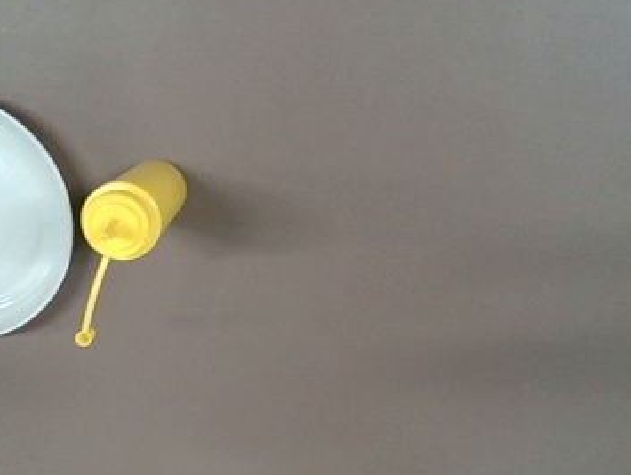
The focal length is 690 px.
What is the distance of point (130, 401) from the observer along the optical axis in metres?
0.579

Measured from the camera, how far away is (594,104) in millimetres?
543

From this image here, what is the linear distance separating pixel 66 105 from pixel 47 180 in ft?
0.195

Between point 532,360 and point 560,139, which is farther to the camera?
point 532,360

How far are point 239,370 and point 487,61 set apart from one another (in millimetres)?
312

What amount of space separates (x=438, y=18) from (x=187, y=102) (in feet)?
0.636

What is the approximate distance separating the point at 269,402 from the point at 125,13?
0.333 meters

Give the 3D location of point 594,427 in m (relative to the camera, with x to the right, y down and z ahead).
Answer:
(0.239, 0.165, 0.603)

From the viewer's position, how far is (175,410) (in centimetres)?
58.3

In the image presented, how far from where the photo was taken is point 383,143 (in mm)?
541

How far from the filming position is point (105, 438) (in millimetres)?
586

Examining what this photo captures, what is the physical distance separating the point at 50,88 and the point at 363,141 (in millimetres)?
243

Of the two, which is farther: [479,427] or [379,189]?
[479,427]

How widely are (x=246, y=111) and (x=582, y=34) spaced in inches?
9.87

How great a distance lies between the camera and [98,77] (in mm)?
520

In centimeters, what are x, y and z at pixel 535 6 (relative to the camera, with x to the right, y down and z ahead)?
(15.7, -16.5, 52.7)

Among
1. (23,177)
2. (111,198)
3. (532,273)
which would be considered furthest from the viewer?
(532,273)

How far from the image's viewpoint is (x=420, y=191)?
1.807 feet

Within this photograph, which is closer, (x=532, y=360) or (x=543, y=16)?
(x=543, y=16)

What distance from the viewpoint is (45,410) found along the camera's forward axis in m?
0.577

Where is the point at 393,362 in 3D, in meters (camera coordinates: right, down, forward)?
(0.065, 0.105, 0.582)

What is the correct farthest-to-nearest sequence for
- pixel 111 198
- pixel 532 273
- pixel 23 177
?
pixel 532 273
pixel 23 177
pixel 111 198

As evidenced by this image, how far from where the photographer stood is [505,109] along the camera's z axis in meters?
0.541
